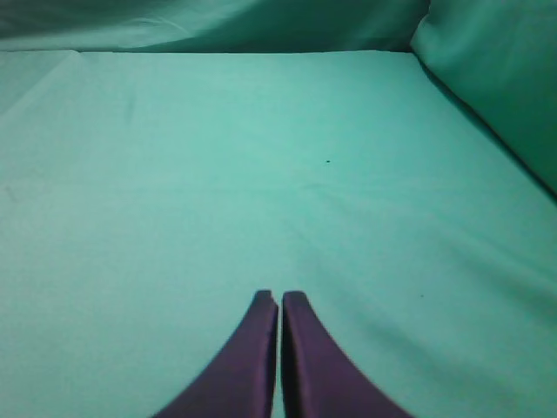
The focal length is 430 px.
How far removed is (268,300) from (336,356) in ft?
0.092

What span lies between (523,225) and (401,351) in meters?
0.157

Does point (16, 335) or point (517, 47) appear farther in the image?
point (517, 47)

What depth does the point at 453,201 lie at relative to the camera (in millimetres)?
356

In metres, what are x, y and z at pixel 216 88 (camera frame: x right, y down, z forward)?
(-0.080, -0.130, 0.530)

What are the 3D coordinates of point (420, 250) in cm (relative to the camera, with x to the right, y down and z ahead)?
(10.3, 4.2, 31.4)

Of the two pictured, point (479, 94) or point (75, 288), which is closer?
point (75, 288)

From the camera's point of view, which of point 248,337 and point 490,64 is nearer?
point 248,337

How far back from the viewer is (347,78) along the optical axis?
1.796 feet

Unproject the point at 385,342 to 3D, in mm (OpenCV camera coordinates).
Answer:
(64, 90, 259)

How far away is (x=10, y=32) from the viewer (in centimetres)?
63.1

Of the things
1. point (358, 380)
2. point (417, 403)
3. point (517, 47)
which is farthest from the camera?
point (517, 47)

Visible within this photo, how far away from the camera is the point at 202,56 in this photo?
61.0cm

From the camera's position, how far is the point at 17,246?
1.044 feet

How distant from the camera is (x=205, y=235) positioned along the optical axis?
0.329 metres

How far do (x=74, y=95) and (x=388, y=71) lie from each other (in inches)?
15.47

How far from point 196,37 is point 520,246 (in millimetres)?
515

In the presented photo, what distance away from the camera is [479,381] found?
0.239 m

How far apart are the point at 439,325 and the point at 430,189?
13.7cm

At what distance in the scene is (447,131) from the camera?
444 mm

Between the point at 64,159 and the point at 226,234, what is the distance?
0.629 ft

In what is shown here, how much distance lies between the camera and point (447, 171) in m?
0.389

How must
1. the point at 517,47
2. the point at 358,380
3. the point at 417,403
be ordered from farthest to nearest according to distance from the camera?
1. the point at 517,47
2. the point at 417,403
3. the point at 358,380
